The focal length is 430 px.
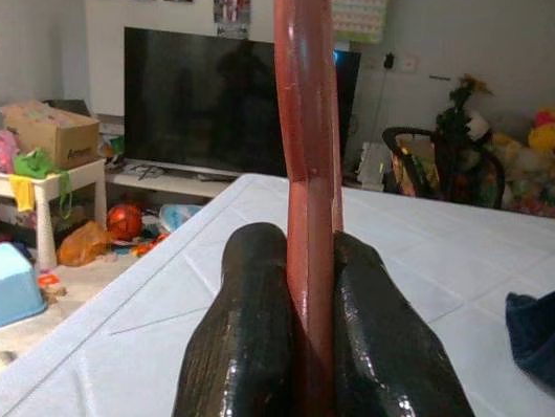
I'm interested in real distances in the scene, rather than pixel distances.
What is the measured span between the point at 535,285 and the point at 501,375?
209 mm

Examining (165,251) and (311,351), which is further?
(165,251)

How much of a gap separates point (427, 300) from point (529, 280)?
0.515ft

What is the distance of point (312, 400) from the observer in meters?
0.064

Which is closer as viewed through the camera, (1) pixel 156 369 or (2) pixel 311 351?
(2) pixel 311 351

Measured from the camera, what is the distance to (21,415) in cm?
22.3

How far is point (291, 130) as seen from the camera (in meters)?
0.080

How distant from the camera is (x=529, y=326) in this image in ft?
0.953

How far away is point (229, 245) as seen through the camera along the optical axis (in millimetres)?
89

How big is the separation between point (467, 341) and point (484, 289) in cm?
11.7

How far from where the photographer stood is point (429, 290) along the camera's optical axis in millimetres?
425

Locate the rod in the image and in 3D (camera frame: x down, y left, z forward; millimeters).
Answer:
[304, 97], at (-20, -5, 78)

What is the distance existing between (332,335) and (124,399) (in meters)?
0.221

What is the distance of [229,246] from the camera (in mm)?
88

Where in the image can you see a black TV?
(207, 97)

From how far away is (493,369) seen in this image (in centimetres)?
30.8

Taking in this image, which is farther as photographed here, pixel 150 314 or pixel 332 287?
pixel 150 314

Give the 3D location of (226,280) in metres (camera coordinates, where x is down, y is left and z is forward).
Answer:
(0.013, 0.009, 0.075)

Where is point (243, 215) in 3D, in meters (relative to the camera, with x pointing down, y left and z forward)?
(0.010, 0.048, 0.589)
